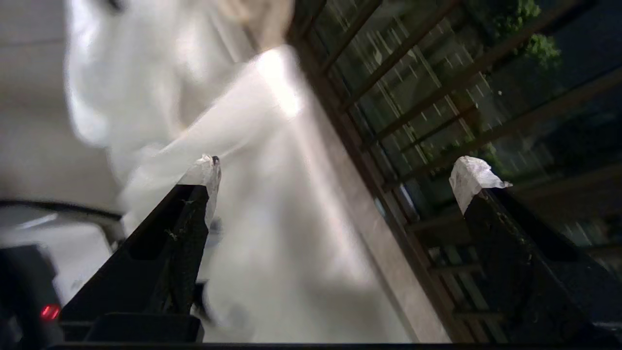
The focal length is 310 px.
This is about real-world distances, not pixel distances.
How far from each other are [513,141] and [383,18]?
0.387 m

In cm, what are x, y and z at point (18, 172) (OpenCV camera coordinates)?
(-75.7, -0.7, 80.3)

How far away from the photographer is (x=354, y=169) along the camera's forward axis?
0.867m

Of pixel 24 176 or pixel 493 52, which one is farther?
pixel 24 176

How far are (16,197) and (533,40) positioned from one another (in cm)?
117.8

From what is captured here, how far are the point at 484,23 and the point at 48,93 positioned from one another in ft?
3.677

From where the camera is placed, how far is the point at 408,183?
816mm

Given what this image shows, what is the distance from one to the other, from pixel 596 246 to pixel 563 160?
0.161m

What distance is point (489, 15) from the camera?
55.5cm

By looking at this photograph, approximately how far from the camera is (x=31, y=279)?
55.8 cm

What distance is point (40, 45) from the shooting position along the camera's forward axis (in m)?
0.928

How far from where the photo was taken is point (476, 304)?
77.7 cm

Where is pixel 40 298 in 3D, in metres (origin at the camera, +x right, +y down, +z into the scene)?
(-0.481, 0.218, 0.552)

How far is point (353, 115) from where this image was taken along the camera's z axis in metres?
0.870

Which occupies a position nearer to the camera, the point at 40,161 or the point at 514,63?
the point at 514,63

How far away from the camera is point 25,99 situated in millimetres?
865

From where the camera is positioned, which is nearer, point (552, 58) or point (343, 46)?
point (552, 58)

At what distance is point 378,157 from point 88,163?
2.657ft

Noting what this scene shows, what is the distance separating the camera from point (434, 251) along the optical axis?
2.698ft

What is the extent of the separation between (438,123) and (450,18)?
0.214 metres

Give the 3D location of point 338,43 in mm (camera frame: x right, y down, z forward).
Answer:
(72, -348, 825)
